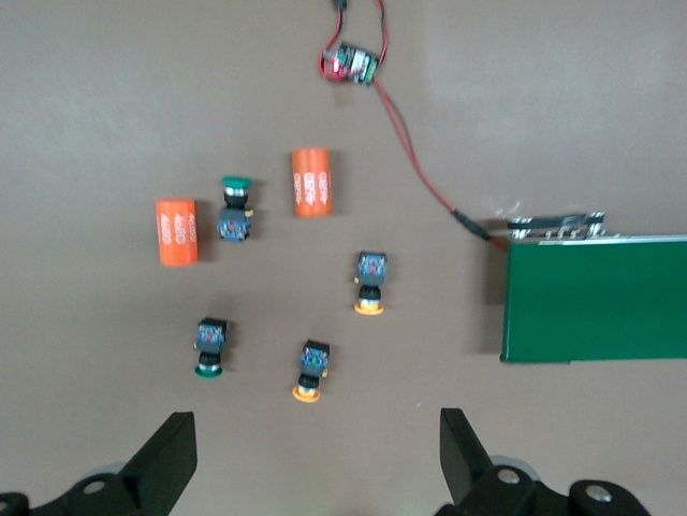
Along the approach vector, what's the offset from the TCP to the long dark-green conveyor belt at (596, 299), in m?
0.322
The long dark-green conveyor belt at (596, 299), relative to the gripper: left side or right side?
right
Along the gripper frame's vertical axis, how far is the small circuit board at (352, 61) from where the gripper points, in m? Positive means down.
-0.269
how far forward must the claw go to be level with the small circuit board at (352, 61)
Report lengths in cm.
34.9
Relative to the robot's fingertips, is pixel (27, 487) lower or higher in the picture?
lower
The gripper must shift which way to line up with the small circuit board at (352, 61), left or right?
right
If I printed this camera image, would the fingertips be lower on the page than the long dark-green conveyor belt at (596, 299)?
yes
